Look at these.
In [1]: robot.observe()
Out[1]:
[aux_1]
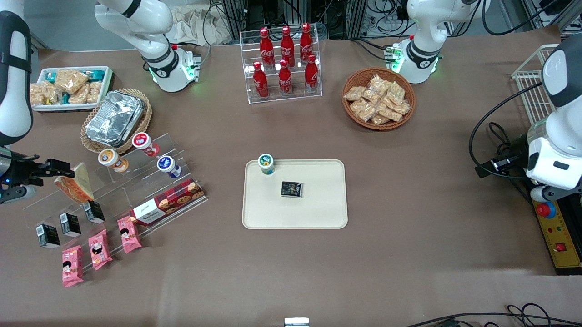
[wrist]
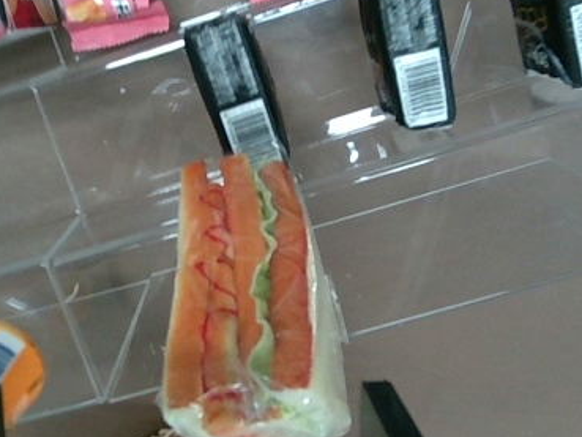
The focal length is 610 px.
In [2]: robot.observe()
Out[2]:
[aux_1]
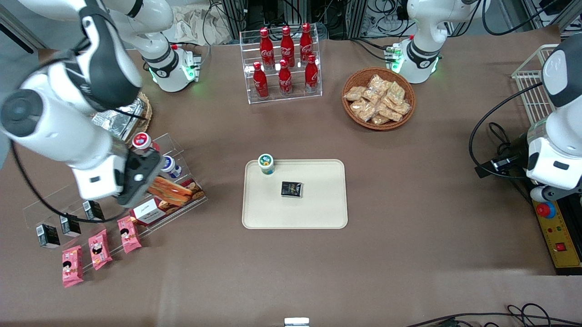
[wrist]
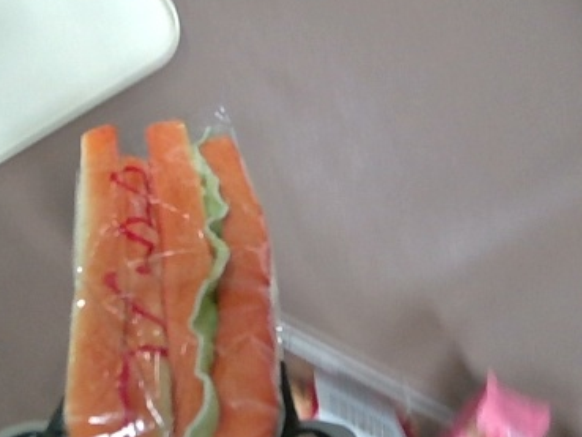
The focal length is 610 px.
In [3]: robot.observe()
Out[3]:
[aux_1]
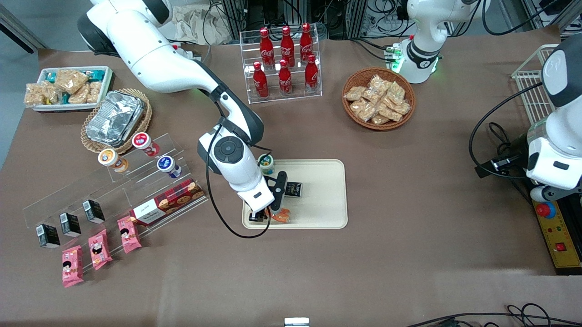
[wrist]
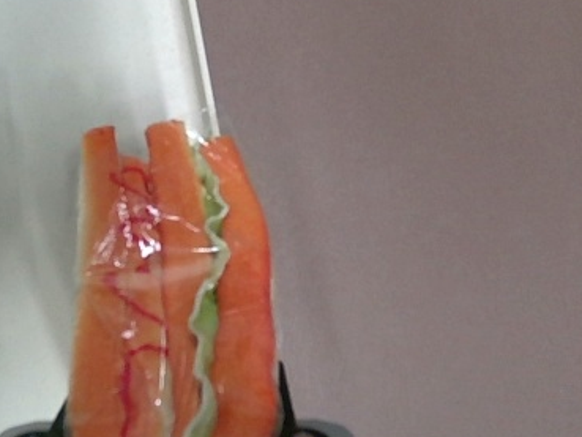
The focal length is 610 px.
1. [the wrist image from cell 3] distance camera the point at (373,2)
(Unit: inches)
About 11.2 inches from the camera.
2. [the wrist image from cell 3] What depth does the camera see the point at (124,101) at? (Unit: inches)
Close to 10.0 inches.
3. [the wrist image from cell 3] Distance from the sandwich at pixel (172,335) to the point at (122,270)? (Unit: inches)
Around 0.7 inches.
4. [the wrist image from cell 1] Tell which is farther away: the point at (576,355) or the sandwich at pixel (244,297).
The point at (576,355), I'd say.
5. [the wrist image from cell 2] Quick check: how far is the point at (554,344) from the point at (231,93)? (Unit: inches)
approx 13.4 inches
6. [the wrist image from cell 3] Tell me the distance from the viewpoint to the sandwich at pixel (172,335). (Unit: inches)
4.7 inches from the camera.
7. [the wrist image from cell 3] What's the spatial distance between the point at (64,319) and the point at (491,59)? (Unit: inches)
Approximately 9.2 inches.
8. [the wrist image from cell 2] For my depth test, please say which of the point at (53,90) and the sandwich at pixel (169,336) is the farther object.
The point at (53,90), it's more distant.
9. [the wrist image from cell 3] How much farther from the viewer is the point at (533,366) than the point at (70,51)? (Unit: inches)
About 2.7 inches further away.
